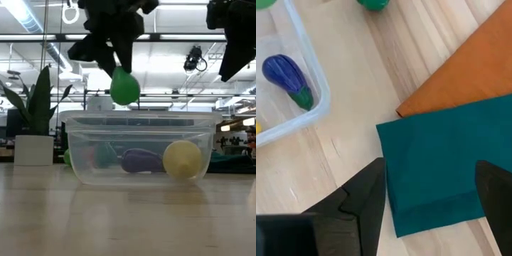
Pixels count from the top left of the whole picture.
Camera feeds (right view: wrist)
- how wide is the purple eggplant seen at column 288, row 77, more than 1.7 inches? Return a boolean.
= False
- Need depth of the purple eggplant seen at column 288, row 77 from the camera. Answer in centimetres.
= 25.9
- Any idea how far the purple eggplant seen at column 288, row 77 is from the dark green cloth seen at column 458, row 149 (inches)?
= 8.3
